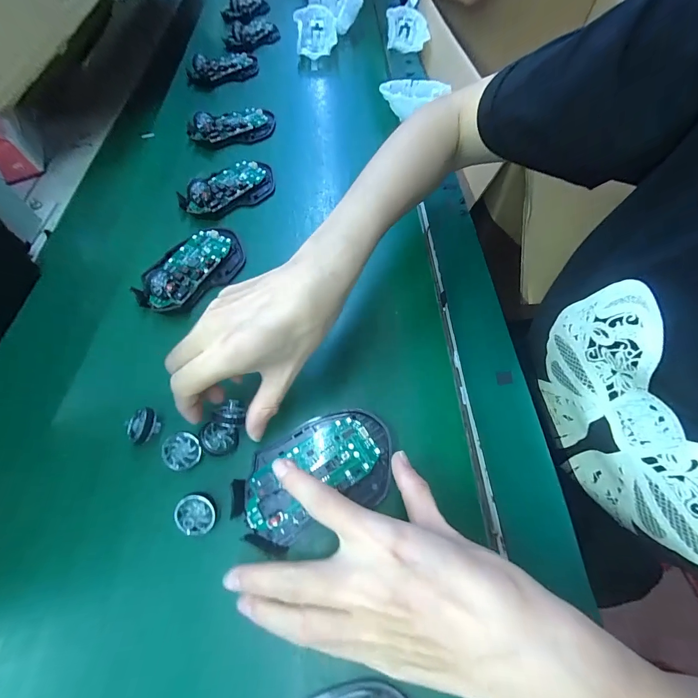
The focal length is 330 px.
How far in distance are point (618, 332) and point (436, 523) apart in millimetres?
155

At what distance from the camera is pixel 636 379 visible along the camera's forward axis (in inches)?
7.43

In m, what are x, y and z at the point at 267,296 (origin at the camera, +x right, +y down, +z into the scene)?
(-0.050, -0.032, 0.199)

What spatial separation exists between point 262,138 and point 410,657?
54.1cm

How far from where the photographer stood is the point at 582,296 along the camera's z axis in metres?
0.220

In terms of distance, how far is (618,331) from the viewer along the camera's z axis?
7.63 inches

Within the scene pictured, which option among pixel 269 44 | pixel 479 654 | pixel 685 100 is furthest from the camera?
pixel 269 44

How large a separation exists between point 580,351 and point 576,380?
0.88 inches

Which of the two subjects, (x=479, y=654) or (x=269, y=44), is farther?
(x=269, y=44)

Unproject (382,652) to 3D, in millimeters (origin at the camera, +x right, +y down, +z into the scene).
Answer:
(16, 139, 150)

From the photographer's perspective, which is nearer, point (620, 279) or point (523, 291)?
point (620, 279)

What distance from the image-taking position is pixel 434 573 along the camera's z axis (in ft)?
0.493

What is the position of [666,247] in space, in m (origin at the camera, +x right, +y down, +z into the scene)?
(0.170, -0.054, 0.175)

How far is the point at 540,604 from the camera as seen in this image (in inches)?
5.53

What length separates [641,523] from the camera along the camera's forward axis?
0.208 meters

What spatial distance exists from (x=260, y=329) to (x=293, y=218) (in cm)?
22.7

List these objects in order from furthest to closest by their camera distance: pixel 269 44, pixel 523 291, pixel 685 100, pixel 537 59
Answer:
pixel 269 44
pixel 523 291
pixel 537 59
pixel 685 100

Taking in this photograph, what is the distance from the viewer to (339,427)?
24.6cm

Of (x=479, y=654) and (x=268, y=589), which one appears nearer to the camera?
(x=479, y=654)

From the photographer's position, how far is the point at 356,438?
0.796ft

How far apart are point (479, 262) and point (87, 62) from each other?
53.7cm

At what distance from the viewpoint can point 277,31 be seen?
59.7cm

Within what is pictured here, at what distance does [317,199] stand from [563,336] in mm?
292
